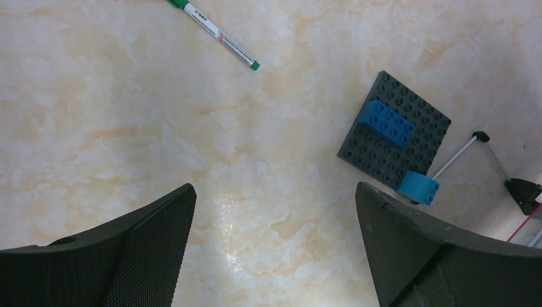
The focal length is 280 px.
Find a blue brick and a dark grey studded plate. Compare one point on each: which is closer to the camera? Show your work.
Blue brick: pixel (386, 123), depth ≈ 33.3 cm
Dark grey studded plate: pixel (425, 128), depth ≈ 37.2 cm
Compare the depths: 33.3 < 37.2
Answer: blue brick
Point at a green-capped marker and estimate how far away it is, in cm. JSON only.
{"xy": [218, 35], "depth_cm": 30.3}
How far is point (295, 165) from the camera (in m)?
0.341
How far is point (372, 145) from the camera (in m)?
0.355
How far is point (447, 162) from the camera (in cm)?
39.7
